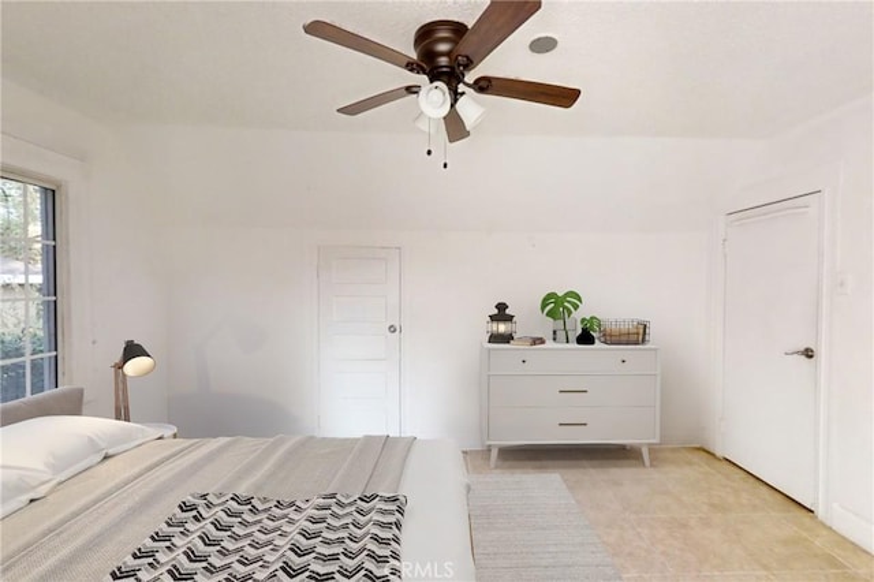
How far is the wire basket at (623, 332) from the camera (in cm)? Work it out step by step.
Endpoints: (598, 333), (649, 333)
True span ≈ 39.1 cm
Apparent span = 649 - 598 = 51 px
Focal length ≈ 430 px
Distance = focal length × true span / apparent span = 430 × 39.1 / 51 = 329.7 cm
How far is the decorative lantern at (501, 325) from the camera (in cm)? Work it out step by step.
Endpoints: (502, 301), (501, 343)
True span ≈ 33.5 cm
Apparent span = √((502 - 501)² + (343 - 301)²) = 42 px
Distance = focal length × true span / apparent span = 430 × 33.5 / 42 = 343.0 cm
